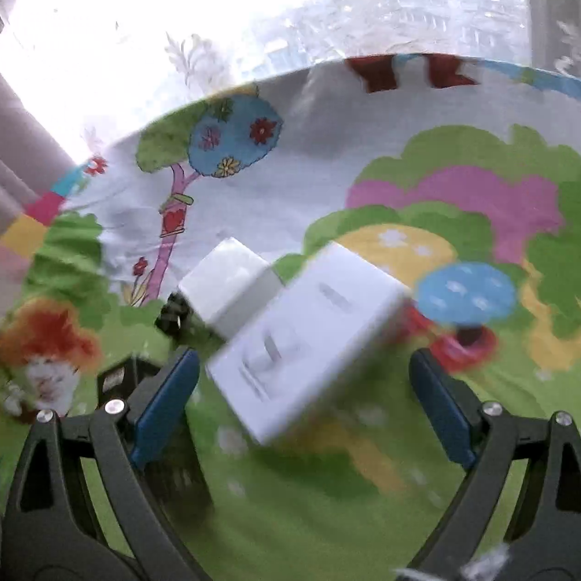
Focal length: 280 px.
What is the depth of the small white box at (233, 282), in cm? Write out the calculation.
Physical span ≈ 4.3 cm
Edge pixels: (198, 317), (260, 257)
Span in the image = √((260 - 198)² + (317 - 257)²) = 86 px
Distance = focal length · physical span / span in the image = 280 · 4.3 / 86 = 14.0 cm
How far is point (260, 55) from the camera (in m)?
0.21
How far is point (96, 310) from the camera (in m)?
0.21
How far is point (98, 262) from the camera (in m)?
0.23
